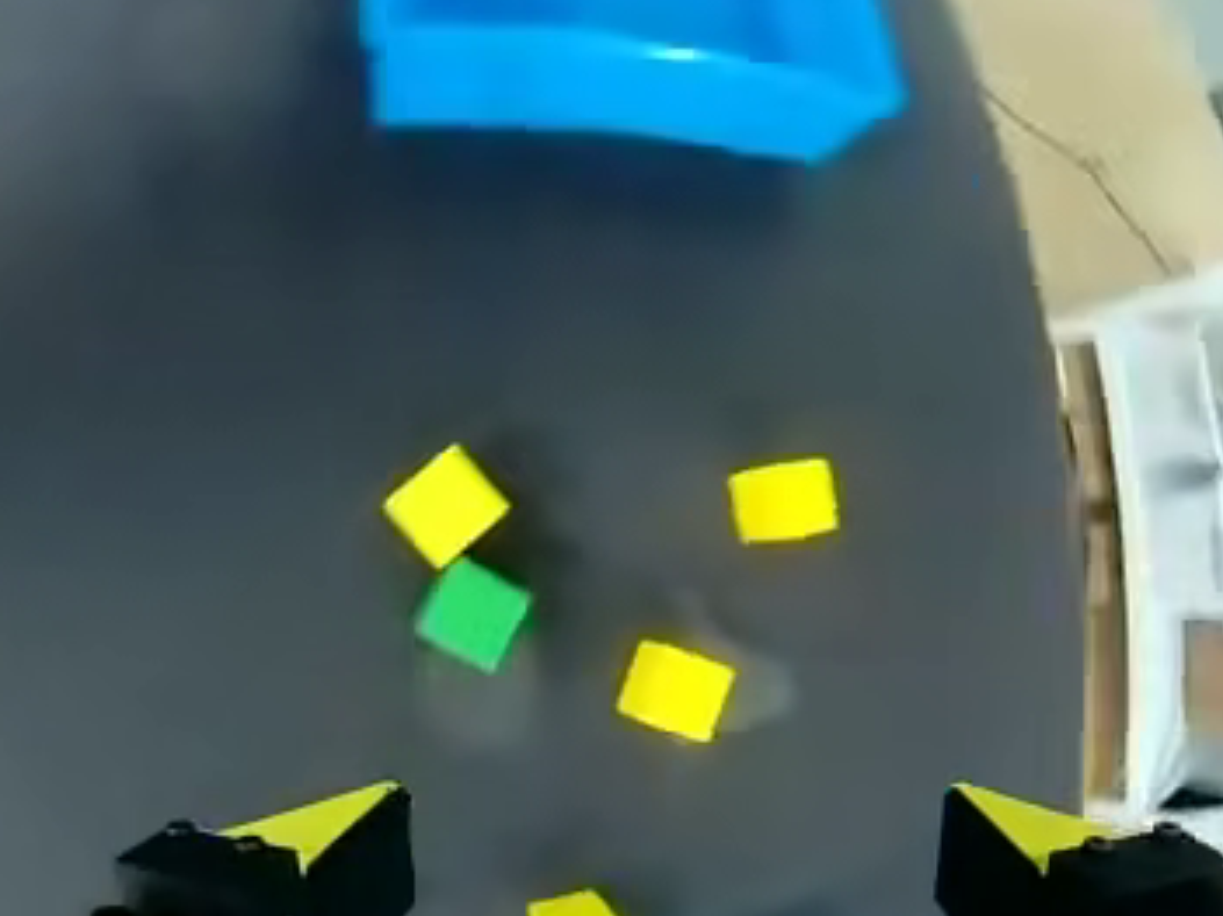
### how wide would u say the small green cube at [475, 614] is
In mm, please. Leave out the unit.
34

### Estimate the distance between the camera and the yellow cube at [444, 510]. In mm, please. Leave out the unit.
237

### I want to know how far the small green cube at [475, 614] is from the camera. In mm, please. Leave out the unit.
242

